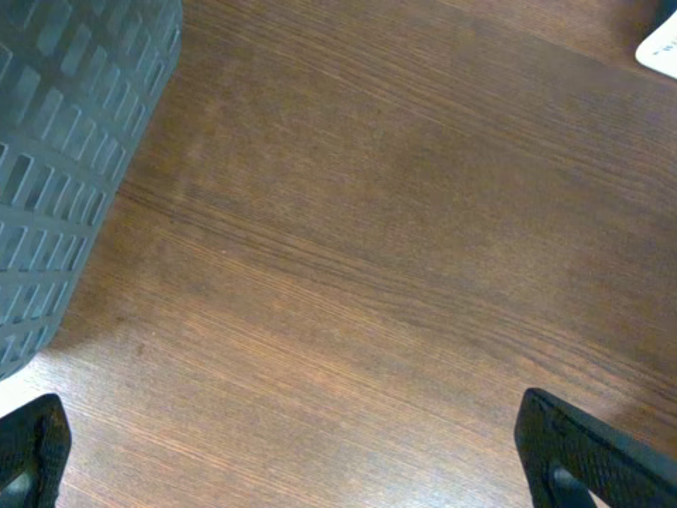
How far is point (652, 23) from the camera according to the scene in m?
0.43

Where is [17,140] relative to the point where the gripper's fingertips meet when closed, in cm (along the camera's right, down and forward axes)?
(-14.2, -8.8, 10.8)

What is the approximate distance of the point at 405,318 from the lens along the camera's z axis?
392 mm

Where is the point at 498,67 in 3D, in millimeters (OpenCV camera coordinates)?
(140, -165, 417)

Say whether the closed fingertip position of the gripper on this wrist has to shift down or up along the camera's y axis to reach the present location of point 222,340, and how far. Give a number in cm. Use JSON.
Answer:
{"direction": "down", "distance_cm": 3.9}

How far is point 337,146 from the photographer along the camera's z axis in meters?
0.40

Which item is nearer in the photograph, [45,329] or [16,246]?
[16,246]

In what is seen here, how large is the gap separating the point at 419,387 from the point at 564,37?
332mm

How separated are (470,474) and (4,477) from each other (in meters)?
0.38

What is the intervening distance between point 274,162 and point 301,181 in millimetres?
28

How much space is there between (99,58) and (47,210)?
0.09m

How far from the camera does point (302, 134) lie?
0.40 meters

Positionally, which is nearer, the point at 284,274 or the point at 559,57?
the point at 284,274

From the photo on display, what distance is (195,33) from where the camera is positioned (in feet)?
1.30

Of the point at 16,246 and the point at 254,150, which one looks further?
the point at 254,150

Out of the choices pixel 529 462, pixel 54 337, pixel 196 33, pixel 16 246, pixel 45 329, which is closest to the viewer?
pixel 529 462

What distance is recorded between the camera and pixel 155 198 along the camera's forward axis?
0.38 metres

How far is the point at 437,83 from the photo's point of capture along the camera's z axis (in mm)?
411

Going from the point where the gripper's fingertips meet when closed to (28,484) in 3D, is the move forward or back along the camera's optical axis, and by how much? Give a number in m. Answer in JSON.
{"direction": "back", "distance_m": 0.017}

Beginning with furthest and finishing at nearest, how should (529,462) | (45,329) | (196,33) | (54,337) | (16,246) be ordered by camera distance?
1. (196,33)
2. (54,337)
3. (45,329)
4. (16,246)
5. (529,462)

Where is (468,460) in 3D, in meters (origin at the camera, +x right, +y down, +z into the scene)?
(0.106, 0.171, 0.387)

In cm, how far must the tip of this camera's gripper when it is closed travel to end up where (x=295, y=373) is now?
29.4

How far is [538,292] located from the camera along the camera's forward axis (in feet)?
1.32

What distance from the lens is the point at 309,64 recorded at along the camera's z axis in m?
0.40

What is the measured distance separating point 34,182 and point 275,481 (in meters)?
0.29

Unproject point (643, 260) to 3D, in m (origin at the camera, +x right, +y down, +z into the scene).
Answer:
(0.258, 0.005, 0.413)
